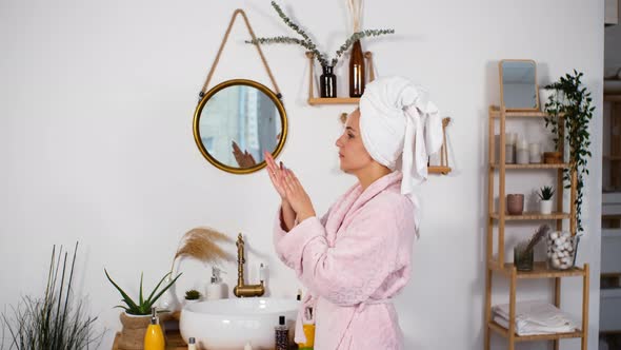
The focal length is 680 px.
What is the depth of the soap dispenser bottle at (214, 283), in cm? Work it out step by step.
Edge pixels: (216, 266), (214, 299)
Physical size ≈ 13.5 cm
Size in pixels = √((216 − 214)² + (299 − 266)²) = 33 px
Distance = focal length × physical size / size in pixels = 680 × 13.5 / 33 = 278.2 cm
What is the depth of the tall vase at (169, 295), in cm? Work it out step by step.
Edge pixels: (176, 280), (159, 310)
Physical size ≈ 14.5 cm
Size in pixels = √((176 − 159)² + (310 − 280)²) = 34 px
Distance = focal length × physical size / size in pixels = 680 × 14.5 / 34 = 290.0 cm
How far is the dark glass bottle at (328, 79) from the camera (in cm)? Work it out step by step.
Edge pixels: (328, 65), (328, 97)
Physical size ≈ 13.8 cm
Size in pixels = 97 − 65 = 32 px
Distance = focal length × physical size / size in pixels = 680 × 13.8 / 32 = 293.2 cm
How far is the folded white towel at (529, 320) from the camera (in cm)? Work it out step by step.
Edge pixels: (493, 320), (569, 315)
Physical size ≈ 34.0 cm
Size in pixels = √((569 − 493)² + (320 − 315)²) = 76 px
Distance = focal length × physical size / size in pixels = 680 × 34.0 / 76 = 304.2 cm
